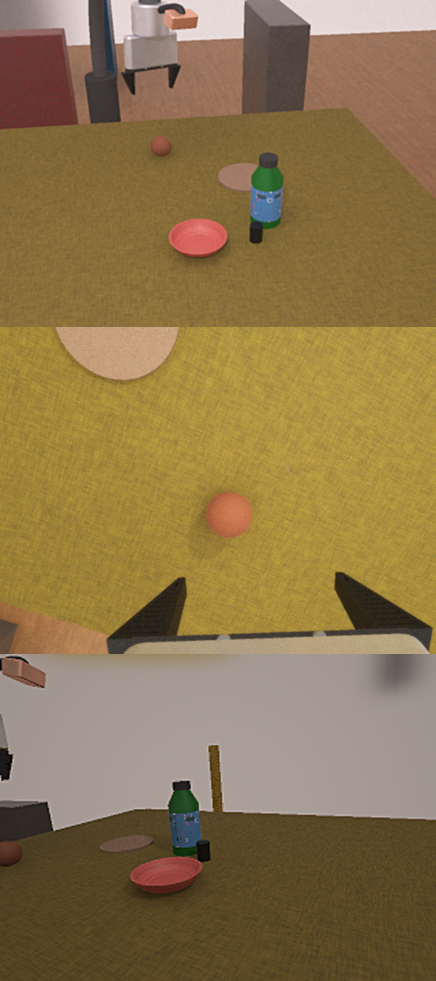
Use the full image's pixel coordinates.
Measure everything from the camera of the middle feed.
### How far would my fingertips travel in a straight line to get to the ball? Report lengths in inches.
Approx. 4.2 inches

